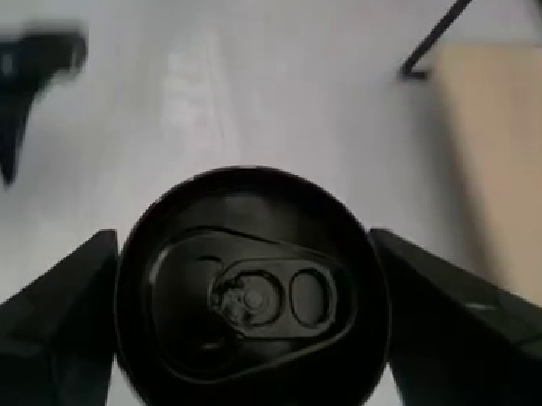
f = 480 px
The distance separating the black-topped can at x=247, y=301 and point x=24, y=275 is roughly 26.6 cm.
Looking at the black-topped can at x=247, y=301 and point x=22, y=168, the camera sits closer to the black-topped can at x=247, y=301.
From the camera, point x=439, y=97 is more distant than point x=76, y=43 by 22.5 cm.
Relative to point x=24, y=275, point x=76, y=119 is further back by 4.8 cm.
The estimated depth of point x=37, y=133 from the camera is 33.6 cm.
